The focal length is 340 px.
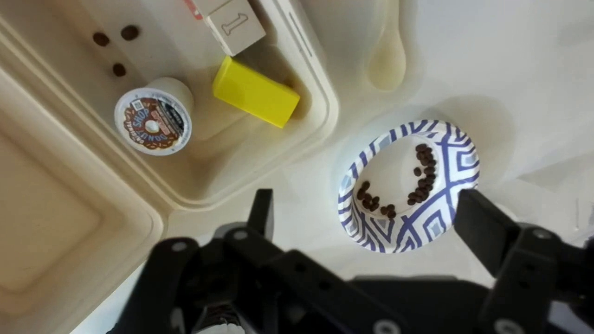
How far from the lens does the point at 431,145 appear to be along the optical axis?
0.362m

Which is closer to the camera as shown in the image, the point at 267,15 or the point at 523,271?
the point at 523,271

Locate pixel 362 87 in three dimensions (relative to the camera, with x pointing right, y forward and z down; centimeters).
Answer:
(5.8, 31.7, -7.5)

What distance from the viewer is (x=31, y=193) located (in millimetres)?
245

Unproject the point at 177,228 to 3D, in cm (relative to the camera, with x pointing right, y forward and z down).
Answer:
(-12.1, 33.5, 5.9)

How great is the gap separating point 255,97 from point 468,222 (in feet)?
0.577

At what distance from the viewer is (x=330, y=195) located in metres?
0.362

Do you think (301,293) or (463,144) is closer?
(301,293)

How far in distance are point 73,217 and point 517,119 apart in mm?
440

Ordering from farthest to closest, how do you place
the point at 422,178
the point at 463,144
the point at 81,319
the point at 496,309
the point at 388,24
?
the point at 422,178 → the point at 463,144 → the point at 388,24 → the point at 81,319 → the point at 496,309

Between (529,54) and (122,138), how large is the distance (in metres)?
0.382

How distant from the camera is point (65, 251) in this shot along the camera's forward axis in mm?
266

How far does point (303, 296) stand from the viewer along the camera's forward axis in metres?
0.081

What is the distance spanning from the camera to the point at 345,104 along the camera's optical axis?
0.321 m

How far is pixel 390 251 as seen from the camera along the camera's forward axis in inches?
14.62

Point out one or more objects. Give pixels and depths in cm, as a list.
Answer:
- white block (236, 28): 24.4 cm
- coffee pod (153, 123): 23.2 cm
- blue-patterned paper bowl (431, 228): 37.9 cm
- yellow block (255, 92): 26.1 cm
- tan clamshell container (331, 108): 27.5 cm

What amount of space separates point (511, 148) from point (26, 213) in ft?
1.535

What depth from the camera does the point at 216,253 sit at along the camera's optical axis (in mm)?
111
